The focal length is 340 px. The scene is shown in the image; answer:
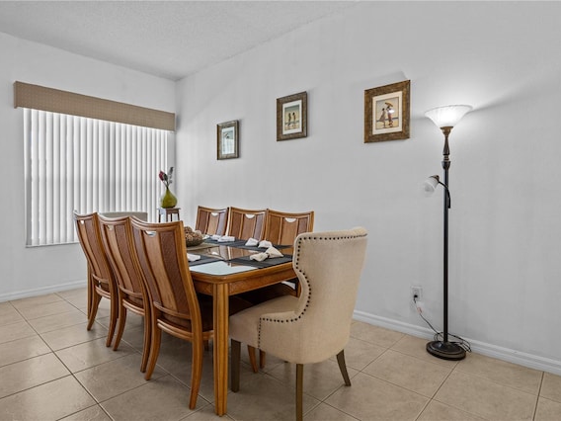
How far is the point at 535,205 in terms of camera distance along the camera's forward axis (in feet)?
7.09

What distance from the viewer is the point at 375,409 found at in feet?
5.74

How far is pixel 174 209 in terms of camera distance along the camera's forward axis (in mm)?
4323

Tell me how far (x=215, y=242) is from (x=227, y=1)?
2093 mm

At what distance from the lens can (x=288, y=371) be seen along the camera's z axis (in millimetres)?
2156

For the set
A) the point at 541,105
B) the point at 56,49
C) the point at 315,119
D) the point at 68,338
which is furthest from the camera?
the point at 56,49

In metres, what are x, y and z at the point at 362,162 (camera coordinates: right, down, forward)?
(0.73, -0.43, 3.00)

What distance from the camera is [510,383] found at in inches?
78.1

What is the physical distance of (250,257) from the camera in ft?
6.96

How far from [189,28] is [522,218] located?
11.1 feet

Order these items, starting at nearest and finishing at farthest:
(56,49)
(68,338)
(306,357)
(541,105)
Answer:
(306,357) < (541,105) < (68,338) < (56,49)

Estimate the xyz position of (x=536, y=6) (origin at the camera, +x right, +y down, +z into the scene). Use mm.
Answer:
(1642, -1305, 2132)

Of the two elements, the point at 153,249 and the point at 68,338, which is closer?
the point at 153,249

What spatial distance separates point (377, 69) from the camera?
289 centimetres

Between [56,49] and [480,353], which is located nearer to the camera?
[480,353]

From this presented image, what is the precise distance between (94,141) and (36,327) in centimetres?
235

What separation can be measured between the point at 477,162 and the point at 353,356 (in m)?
1.63

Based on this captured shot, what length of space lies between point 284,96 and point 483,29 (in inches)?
73.9

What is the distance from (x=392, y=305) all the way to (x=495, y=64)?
196 centimetres

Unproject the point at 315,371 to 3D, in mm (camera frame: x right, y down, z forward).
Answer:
(224, 1016, 2150)

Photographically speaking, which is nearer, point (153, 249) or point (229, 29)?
point (153, 249)

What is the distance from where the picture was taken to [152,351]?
79.5 inches

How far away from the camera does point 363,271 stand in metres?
3.02
